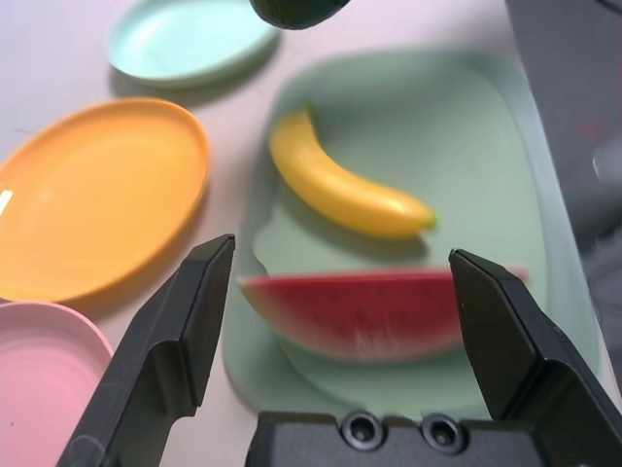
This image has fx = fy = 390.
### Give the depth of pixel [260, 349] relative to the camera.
About 20.9cm.

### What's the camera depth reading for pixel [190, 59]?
About 38.0cm.

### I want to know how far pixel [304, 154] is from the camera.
About 24.8cm.

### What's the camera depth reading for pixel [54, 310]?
About 22.1cm.

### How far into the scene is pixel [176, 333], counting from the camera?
About 8.0cm.

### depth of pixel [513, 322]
About 8.7cm.

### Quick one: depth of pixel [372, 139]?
About 28.0cm.

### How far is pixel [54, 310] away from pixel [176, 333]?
About 18.7cm.

